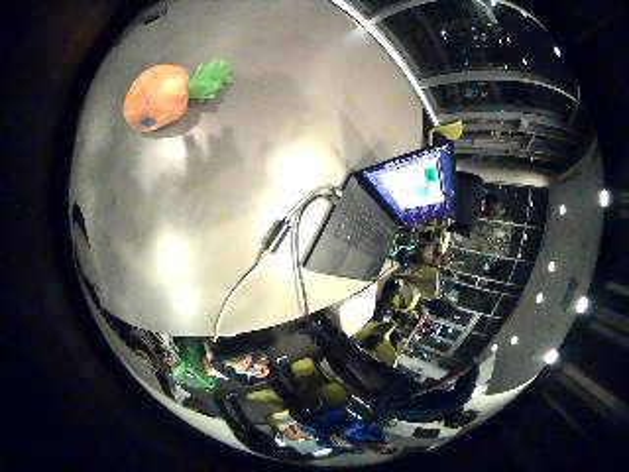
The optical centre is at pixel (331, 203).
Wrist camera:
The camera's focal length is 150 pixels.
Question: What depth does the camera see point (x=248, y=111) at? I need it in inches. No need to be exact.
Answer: 8 in

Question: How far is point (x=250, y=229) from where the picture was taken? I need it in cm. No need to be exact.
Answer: 23 cm

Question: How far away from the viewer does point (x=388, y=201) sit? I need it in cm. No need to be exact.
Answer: 43 cm

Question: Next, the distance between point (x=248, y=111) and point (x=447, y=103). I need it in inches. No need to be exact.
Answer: 181 in

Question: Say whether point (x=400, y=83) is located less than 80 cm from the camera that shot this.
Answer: Yes

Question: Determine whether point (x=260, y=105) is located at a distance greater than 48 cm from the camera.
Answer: No

